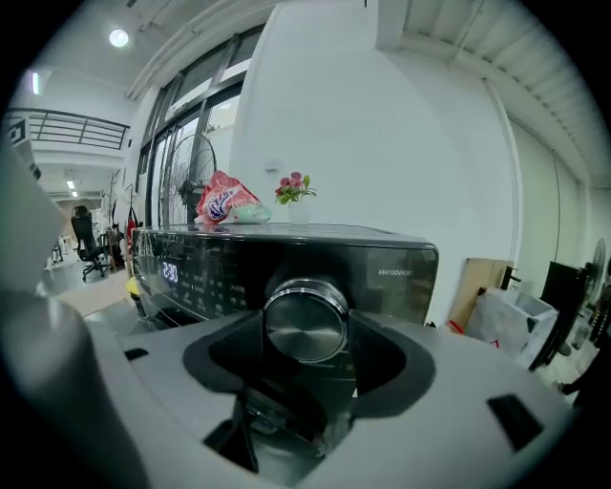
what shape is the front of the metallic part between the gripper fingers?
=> Its front is round.
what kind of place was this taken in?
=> It looks like an indoor workshop or office space with a high ceiling and tall windows.
depth from camera for the spot at <289, 125>
No need to be exact. Use a full sentence.
=> The z-distance from the camera to the spot at <289, 125> is 83 centimetres.
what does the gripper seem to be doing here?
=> It seems to be gripping or about to turn the knob on an appliance's control panel.
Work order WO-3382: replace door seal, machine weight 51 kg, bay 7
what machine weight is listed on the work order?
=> The listed machine weight is 51 kg.
depth check: the plain white wall at <382, 143> beyond the dial at <306, 323>?
=> Yes
